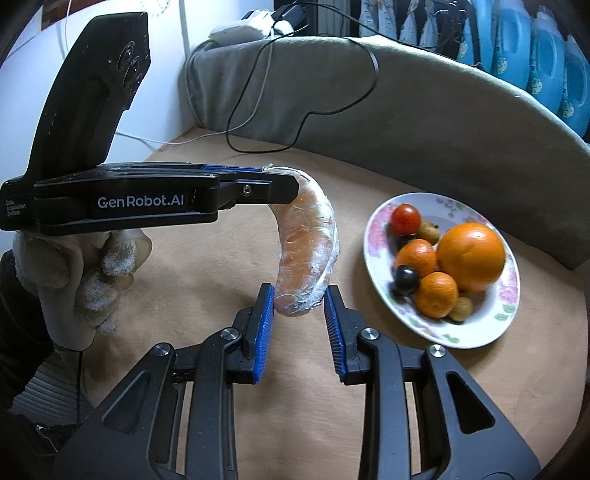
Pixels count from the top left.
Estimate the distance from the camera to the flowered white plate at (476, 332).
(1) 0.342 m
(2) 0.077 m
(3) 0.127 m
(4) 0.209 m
3
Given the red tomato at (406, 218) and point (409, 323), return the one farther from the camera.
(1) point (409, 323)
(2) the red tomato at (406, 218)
2
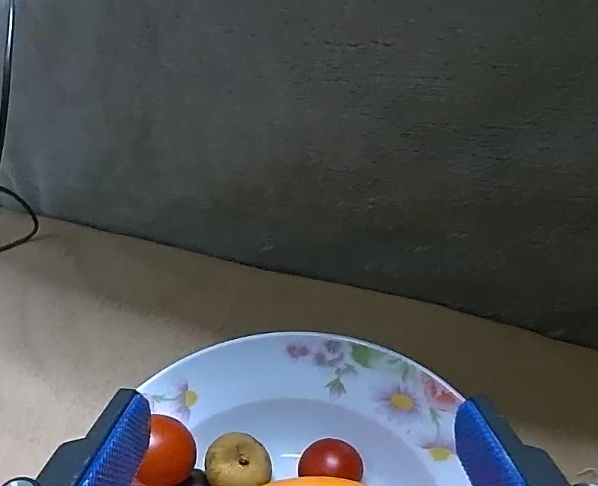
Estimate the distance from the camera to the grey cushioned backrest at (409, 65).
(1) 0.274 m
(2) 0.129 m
2
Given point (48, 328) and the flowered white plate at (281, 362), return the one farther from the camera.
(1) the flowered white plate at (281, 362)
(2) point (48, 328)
2
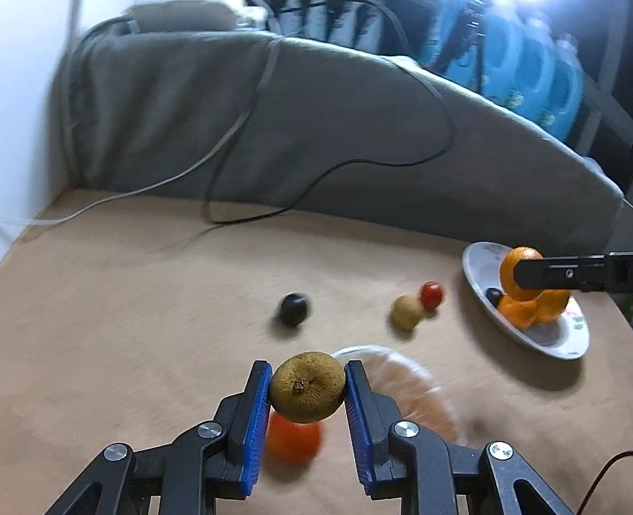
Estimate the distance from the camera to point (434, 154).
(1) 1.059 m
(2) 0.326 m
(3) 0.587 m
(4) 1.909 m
2
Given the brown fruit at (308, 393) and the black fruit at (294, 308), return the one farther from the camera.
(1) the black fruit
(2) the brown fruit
1
